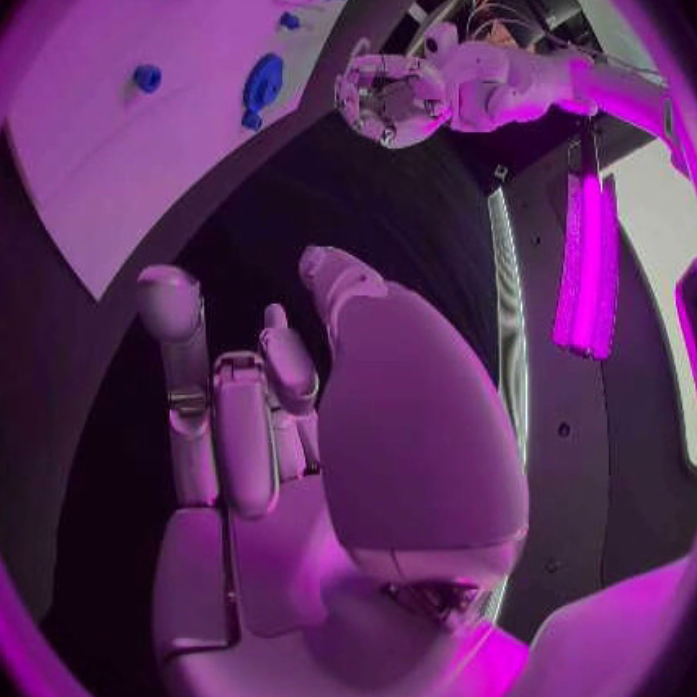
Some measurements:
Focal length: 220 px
distance from camera to the surface at 152,214: 15.3 cm
shallower of the surface at 164,242 and the surface at 204,131: the surface at 204,131
depth reading for the surface at 247,136: 23.4 cm
depth at the surface at 257,106: 18.8 cm
distance from the surface at 247,136 to the surface at 164,242: 16.2 cm
